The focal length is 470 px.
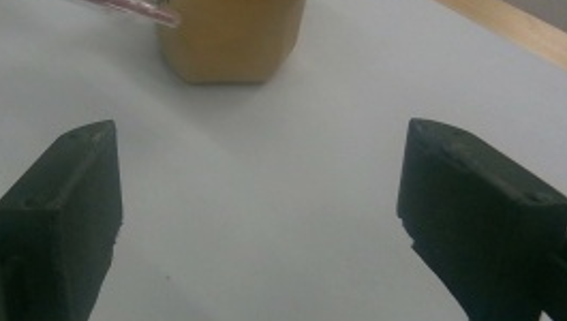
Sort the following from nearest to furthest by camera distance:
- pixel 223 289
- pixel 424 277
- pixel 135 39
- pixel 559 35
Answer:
pixel 223 289 < pixel 424 277 < pixel 135 39 < pixel 559 35

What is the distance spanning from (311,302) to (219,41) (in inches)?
4.58

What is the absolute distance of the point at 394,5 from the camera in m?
0.327

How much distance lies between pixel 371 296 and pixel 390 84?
0.430 ft

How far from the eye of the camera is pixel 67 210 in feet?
0.231

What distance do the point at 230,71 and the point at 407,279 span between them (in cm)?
12.0

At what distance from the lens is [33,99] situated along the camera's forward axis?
195 millimetres

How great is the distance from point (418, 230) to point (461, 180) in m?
0.016

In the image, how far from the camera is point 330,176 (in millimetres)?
215

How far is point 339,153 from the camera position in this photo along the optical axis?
225mm

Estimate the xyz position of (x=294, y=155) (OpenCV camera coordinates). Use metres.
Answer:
(0.004, -0.003, 0.217)

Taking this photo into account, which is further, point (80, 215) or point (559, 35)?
point (559, 35)

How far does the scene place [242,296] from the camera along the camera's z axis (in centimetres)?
16.7

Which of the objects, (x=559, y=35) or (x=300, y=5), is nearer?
(x=300, y=5)

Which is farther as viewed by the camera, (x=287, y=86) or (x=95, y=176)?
(x=287, y=86)

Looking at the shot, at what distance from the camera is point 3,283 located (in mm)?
65

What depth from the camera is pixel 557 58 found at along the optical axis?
0.378m

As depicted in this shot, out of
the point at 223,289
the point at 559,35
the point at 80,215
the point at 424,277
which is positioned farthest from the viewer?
the point at 559,35

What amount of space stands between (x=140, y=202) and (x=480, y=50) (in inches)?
9.71

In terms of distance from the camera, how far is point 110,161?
9.4 cm

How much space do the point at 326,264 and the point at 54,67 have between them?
15.4 centimetres

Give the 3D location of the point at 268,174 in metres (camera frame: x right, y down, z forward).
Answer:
(-0.007, 0.006, 0.205)

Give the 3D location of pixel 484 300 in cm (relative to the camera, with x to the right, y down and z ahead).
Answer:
(3.3, 2.3, 8.1)
